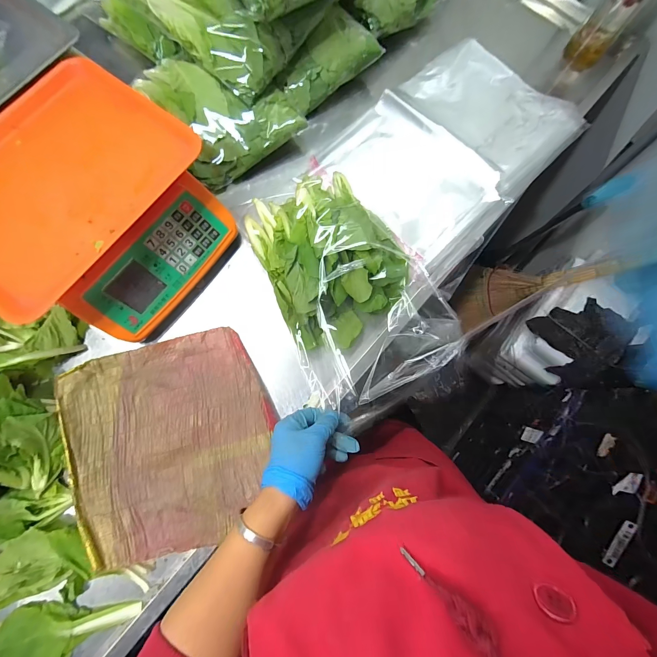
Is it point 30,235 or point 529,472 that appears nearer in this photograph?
point 30,235

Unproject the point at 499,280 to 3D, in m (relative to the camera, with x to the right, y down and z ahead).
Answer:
(0.553, -0.154, 1.004)

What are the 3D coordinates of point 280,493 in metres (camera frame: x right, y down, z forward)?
(-0.046, 0.159, 0.299)

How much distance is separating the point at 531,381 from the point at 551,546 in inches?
35.79

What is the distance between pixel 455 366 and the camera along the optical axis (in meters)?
1.20

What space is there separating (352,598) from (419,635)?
0.04 meters

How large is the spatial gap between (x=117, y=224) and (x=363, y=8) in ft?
1.67

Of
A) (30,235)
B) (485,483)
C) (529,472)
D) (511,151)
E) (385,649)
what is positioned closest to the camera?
(385,649)

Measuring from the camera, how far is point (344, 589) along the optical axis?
19.6 centimetres

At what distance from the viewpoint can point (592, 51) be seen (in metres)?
0.56

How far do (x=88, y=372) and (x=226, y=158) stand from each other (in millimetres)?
376

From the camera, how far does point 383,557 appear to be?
206 mm

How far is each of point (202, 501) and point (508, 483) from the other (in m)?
0.74

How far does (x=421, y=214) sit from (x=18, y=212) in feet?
1.76

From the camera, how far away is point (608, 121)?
697 mm

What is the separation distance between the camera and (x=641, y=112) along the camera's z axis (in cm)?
65.9

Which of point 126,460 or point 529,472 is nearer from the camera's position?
point 126,460

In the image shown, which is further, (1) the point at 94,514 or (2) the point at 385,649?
(1) the point at 94,514

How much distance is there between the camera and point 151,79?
1.607ft

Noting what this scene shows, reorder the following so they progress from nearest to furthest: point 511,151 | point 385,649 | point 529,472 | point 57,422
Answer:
point 385,649 < point 57,422 < point 511,151 < point 529,472

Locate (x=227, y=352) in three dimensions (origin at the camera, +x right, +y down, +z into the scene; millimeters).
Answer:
(-145, 34, 447)

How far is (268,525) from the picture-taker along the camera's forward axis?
28.6cm

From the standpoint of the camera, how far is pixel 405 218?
19.83 inches
